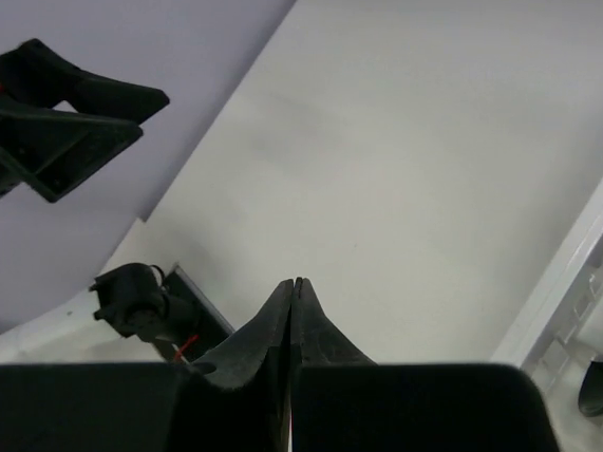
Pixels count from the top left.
Need to know if the surface at (x=236, y=99) is further from the camera than the surface at (x=180, y=321). Return a boolean.
Answer: true
Find the depth of the surface at (x=601, y=390). Use centimetres.
Answer: 28.4
Say the depth of the surface at (x=143, y=90). Use centimetres.
Answer: 36.0
